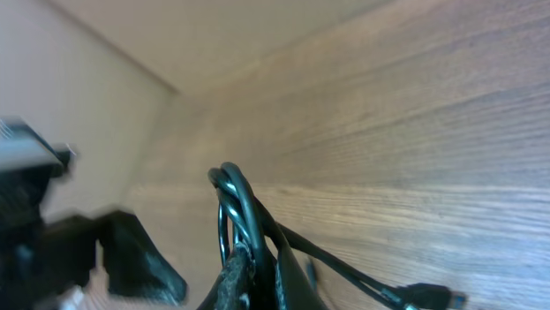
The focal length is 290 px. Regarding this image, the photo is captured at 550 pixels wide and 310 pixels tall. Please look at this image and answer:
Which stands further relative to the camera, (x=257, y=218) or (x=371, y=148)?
(x=371, y=148)

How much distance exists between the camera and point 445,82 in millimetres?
387

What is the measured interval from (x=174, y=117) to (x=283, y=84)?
526mm

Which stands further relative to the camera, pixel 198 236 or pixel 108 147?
pixel 108 147

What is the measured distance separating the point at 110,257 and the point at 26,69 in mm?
872

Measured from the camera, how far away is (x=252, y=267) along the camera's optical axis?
8.0 cm

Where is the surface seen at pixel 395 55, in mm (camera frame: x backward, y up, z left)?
(-467, 163, -197)

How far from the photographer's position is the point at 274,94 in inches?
25.55

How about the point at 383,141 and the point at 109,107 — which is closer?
the point at 383,141

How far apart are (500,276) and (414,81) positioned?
0.886 feet

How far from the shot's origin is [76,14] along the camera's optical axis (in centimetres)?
83.0

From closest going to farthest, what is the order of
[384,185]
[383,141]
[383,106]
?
[384,185]
[383,141]
[383,106]

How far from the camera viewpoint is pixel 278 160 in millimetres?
537

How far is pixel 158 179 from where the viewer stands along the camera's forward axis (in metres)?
0.85

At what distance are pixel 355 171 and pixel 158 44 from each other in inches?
28.86

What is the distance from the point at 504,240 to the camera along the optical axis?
272mm

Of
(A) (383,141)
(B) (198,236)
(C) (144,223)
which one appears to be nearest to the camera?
(A) (383,141)

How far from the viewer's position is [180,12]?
2.346 feet

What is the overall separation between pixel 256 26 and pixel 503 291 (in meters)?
0.66

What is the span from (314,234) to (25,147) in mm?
345

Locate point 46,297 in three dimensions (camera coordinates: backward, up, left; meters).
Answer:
(-0.185, -0.093, 0.150)

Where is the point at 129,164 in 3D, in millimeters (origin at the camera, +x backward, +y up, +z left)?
(-990, -34, 508)

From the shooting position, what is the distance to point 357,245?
362 millimetres
